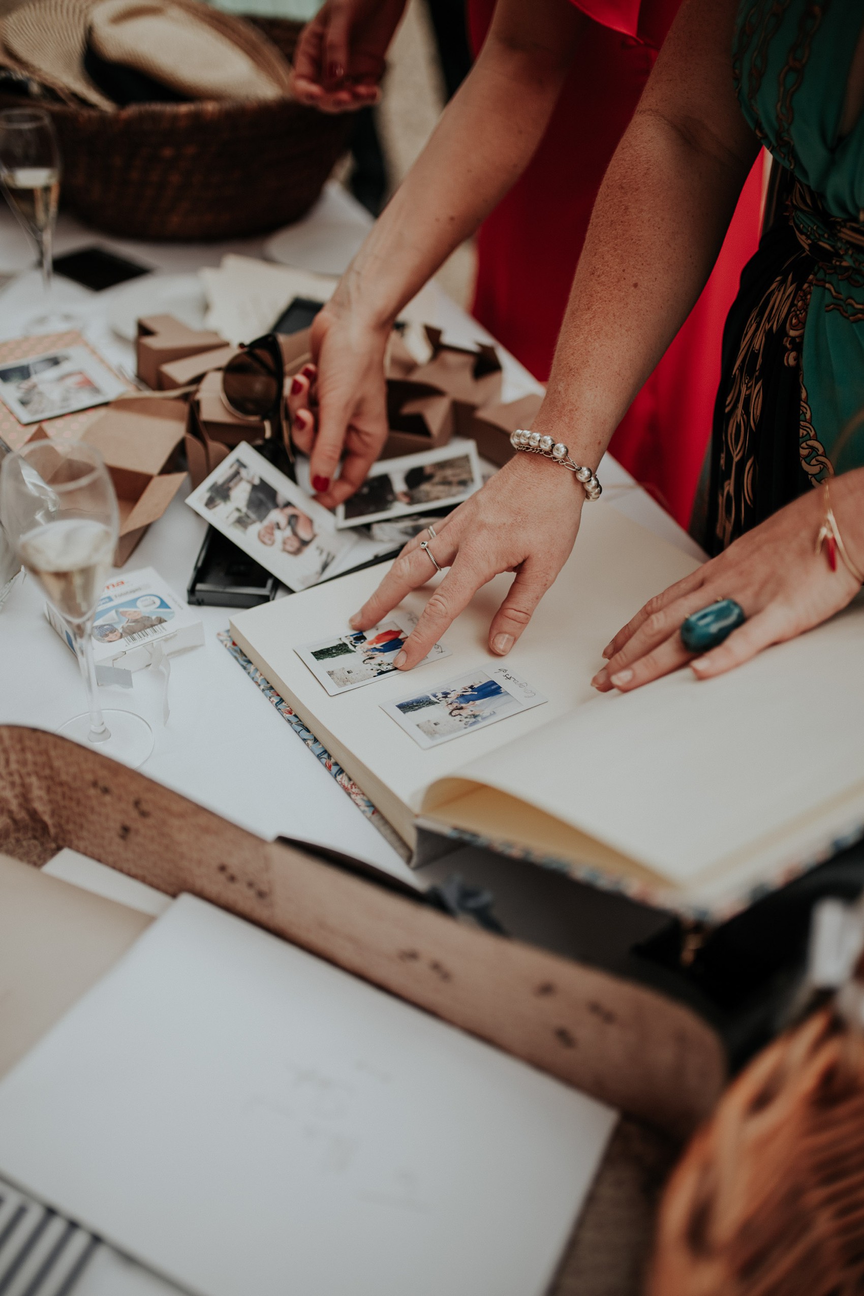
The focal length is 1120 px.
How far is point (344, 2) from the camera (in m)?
0.893
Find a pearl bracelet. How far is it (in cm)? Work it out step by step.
Position in the image: (557, 458)
Edge pixels: (516, 430), (601, 489)
Span in the image = √((601 − 516)² + (489 − 430)²) = 103 px
True span ≈ 5.7 cm
Distance = focal length × true span ÷ span in the image = 1120 × 5.7 ÷ 103 = 62.0 cm
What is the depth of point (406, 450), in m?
0.779
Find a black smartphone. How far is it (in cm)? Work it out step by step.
Position in the image: (98, 267)
Edge pixels: (55, 265), (152, 272)
Span in the image = √((152 − 55)² + (272 − 265)²) = 97 px
True span ≈ 8.8 cm
Distance = focal length × true span ÷ span in the image = 1120 × 8.8 ÷ 97 = 101.6 cm
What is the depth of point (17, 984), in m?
0.480
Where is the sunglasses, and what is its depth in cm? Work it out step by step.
Position in the image: (259, 389)
Edge pixels: (248, 344), (291, 474)
Span in the image = √((291 − 248)² + (474 − 344)²) = 137 px
True span ≈ 9.0 cm
Distance = focal length × true span ÷ span in the image = 1120 × 9.0 ÷ 137 = 73.6 cm
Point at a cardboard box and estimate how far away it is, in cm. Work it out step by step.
Position in the image: (137, 460)
Edge pixels: (122, 565), (139, 397)
Span in the image = √((139 − 122)² + (565 − 397)²) = 169 px
True span ≈ 10.6 cm
Distance = focal length × true span ÷ span in the image = 1120 × 10.6 ÷ 169 = 70.2 cm
